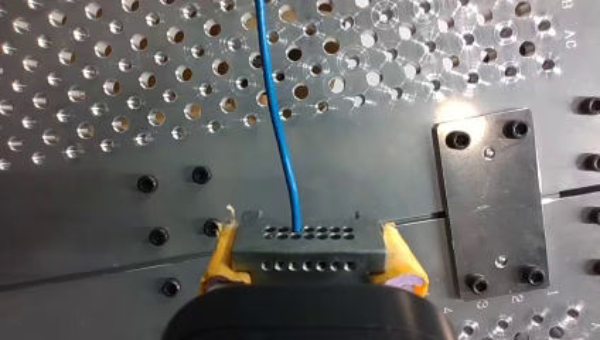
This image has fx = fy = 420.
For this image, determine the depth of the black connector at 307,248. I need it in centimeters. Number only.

11.1

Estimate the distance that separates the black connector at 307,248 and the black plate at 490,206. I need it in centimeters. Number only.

15.6

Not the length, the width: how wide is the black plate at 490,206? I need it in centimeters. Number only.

4.9

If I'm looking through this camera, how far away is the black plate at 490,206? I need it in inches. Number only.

9.1

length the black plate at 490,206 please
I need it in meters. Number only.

0.099

